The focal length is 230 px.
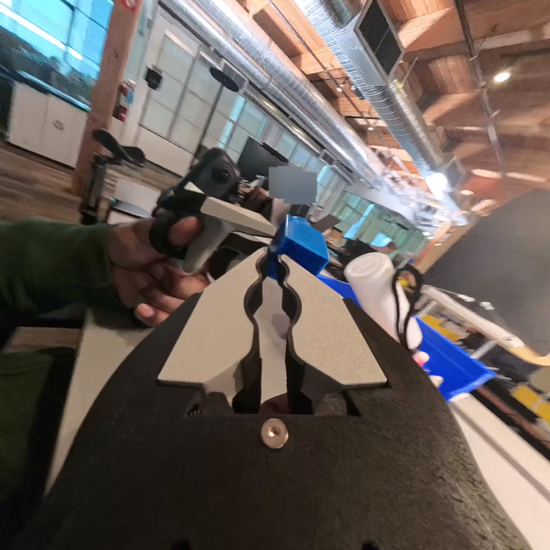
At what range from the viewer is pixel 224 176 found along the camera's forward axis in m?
0.266

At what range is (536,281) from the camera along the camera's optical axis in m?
0.496

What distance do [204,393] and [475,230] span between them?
0.805m

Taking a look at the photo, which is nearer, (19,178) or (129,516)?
(129,516)

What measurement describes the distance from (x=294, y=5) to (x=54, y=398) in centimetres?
507.0

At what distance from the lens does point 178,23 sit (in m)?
4.427

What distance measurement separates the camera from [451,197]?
177.79 inches

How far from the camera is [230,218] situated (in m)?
0.160

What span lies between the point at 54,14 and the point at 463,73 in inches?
222.55

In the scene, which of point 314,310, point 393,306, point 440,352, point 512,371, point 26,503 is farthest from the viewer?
point 512,371

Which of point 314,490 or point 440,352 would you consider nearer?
point 314,490

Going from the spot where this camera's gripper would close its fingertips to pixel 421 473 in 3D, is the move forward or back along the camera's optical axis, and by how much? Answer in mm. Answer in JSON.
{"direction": "back", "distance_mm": 107}

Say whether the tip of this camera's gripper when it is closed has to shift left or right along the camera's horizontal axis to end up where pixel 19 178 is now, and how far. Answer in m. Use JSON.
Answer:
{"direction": "left", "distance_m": 2.302}

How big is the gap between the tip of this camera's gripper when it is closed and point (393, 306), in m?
0.302

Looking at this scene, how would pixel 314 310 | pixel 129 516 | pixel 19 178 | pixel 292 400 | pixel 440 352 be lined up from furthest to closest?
pixel 19 178 → pixel 440 352 → pixel 292 400 → pixel 314 310 → pixel 129 516

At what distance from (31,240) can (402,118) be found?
3907 mm

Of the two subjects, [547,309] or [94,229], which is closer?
[94,229]

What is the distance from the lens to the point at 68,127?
2794mm

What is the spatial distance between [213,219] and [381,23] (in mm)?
3219

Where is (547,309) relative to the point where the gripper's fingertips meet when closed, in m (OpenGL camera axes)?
(0.549, -0.085, -0.311)

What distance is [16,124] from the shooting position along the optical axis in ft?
8.575

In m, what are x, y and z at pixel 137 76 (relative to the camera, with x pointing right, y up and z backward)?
(-2.674, 3.868, -4.492)

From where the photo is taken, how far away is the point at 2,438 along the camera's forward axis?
16.1 centimetres

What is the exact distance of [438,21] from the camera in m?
2.407

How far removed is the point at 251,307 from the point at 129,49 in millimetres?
3133

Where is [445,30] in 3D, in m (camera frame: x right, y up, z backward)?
(1.723, 2.466, -2.330)

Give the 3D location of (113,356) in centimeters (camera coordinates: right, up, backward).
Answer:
(-13.3, -6.7, -19.0)
